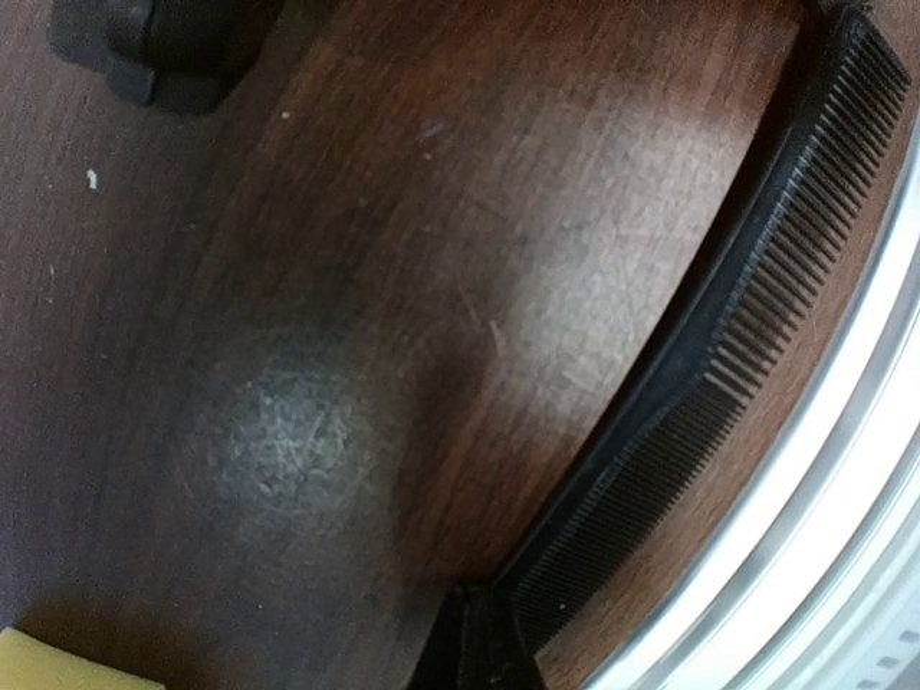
By how much, and which way, is the black comb at <774, 243> off to the side of the gripper in m? Use a full sentence.
Relative to the jaws, the side-to-side position of the black comb at <774, 243> is 0.055 metres to the right.
